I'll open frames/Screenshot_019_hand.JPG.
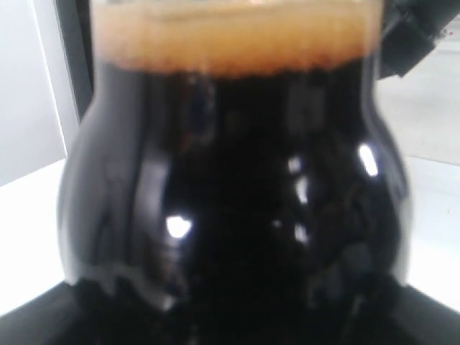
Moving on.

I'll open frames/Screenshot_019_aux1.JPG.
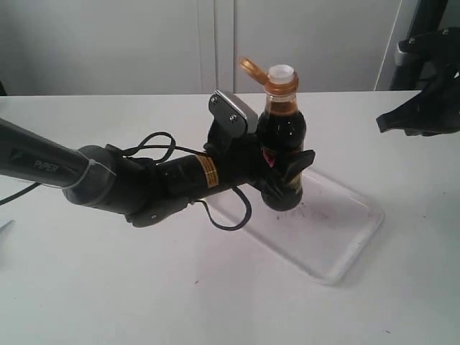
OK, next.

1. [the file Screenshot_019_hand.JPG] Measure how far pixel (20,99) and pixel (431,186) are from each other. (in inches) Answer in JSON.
{"answer_in": 34.5}
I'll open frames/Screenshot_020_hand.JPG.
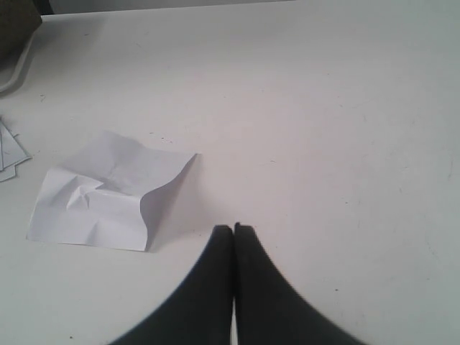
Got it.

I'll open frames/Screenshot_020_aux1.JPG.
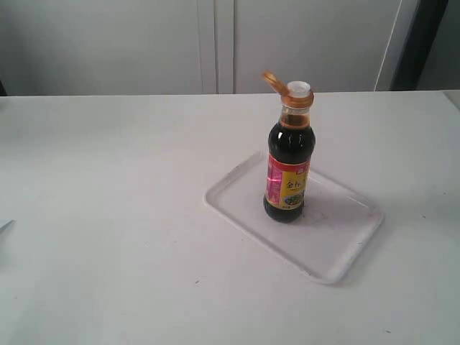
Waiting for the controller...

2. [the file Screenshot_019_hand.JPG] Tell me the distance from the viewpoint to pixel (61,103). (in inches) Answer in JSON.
{"answer_in": 37.4}
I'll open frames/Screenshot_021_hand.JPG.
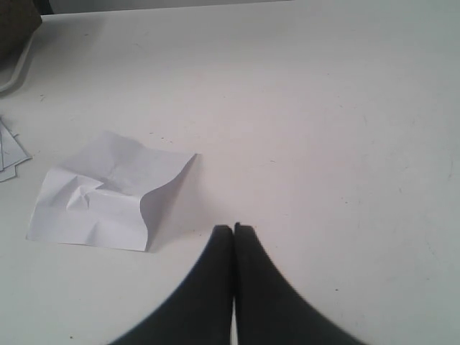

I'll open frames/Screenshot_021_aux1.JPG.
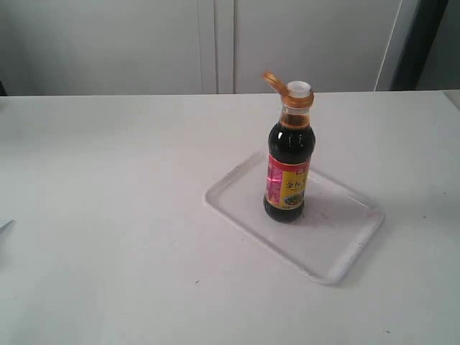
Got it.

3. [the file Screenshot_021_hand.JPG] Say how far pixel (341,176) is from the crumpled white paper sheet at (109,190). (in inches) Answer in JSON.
{"answer_in": 8.0}
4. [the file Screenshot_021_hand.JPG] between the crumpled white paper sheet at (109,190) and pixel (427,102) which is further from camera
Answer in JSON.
{"answer": "pixel (427,102)"}
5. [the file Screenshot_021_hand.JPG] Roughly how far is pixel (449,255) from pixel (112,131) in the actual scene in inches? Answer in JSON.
{"answer_in": 13.0}
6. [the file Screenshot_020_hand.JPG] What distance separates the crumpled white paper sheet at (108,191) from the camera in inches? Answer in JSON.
{"answer_in": 11.3}
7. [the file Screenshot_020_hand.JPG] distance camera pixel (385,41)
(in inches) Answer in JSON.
{"answer_in": 20.4}
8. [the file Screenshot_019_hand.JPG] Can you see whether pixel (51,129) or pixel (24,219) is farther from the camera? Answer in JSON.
{"answer": "pixel (51,129)"}
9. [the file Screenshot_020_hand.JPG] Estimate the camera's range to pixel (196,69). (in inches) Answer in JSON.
{"answer_in": 19.0}
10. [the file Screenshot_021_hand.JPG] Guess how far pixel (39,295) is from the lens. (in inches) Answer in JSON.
{"answer_in": 10.0}
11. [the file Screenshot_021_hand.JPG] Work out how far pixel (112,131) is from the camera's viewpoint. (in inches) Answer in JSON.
{"answer_in": 15.3}
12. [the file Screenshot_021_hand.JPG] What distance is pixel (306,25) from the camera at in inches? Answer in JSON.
{"answer_in": 22.5}
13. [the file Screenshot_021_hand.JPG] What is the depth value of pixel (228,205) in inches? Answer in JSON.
{"answer_in": 12.0}
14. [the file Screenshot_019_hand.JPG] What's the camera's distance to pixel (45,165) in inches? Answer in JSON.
{"answer_in": 38.0}
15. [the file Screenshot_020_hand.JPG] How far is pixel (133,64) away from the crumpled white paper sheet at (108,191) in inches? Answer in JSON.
{"answer_in": 10.6}
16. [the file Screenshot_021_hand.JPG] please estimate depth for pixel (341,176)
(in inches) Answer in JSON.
{"answer_in": 12.6}
